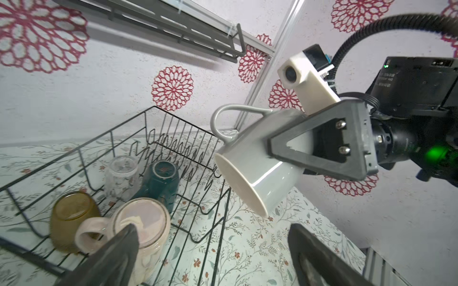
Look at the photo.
What's the straight-line gap from fingertip to the amber tumbler near 75,206?
roughly 27.3 cm
Looking at the image, how far left or right of the fingertips is the grey mug near 261,178?
right: 3.3 cm
How far to the side of the end effector does the dark teal mug near 161,178 lie?
left: 10.7 cm
How far does the TCP still need to travel forward to reach the level of the grey mug near 261,178?
roughly 3.6 cm
how far forward along the gripper's axis is the dark teal mug near 161,178 relative to the finger tips
roughly 18.0 cm
In the wrist camera's image, what's the vertical gap between the grey mug near 261,178 and the gripper's pointing direction?
up: 0.9 cm
